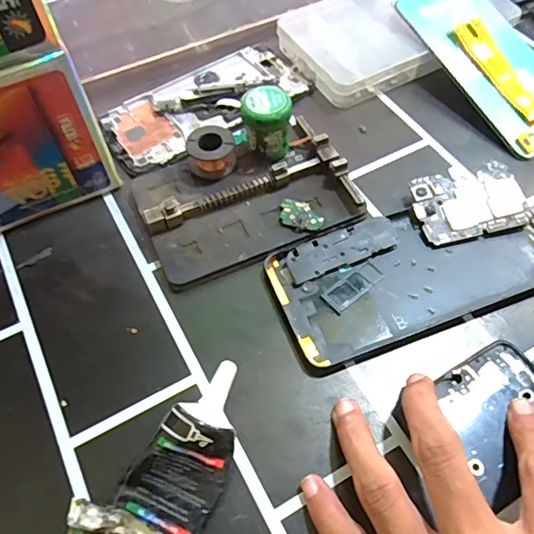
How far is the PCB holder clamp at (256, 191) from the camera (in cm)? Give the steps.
Endpoints: (150, 237), (346, 161)
Real size ≈ 13.0 cm
Apparent size = sqrt((346 - 150)^2 + (237 - 161)^2) = 210 px
Focal length ≈ 500 px
Distance from the camera = focal length * real size / apparent size = 500 * 13.0 / 210 = 31.0 cm
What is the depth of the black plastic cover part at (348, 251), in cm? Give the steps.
Endpoints: (288, 269), (394, 228)
Real size ≈ 6.6 cm
Apparent size = sqrt((394 - 288)^2 + (269 - 228)^2) = 114 px
Distance from the camera = focal length * real size / apparent size = 500 * 6.6 / 114 = 28.9 cm
